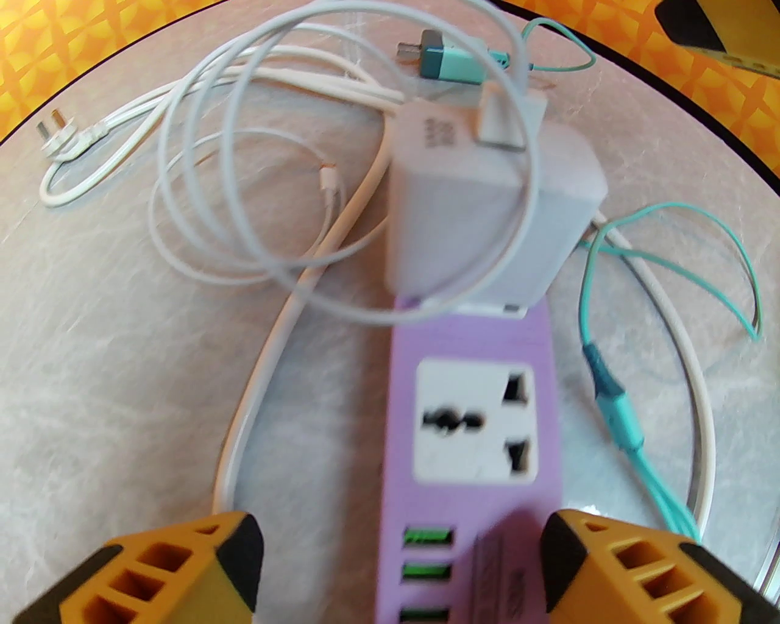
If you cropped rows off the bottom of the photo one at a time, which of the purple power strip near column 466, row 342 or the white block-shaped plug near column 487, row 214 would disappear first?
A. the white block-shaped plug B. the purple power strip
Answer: B
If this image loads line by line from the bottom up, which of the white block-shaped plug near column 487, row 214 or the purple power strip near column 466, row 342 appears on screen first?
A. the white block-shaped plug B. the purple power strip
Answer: B
